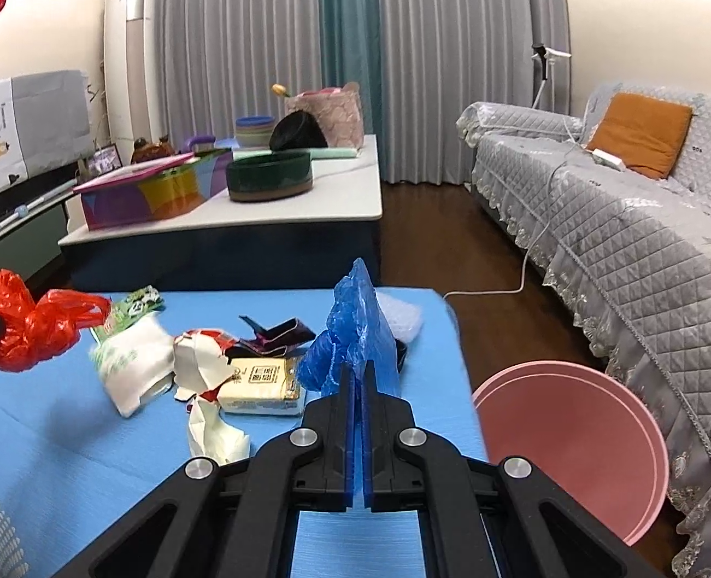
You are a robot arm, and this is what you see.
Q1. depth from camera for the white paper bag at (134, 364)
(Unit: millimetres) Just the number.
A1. 280

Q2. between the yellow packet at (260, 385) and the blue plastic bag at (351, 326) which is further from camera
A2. yellow packet

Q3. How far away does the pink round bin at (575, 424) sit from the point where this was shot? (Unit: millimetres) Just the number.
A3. 348

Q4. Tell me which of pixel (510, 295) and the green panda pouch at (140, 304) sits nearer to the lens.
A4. green panda pouch at (140, 304)

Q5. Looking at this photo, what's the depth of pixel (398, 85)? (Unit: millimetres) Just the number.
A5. 1880

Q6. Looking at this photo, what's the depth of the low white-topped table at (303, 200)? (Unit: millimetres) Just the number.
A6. 482

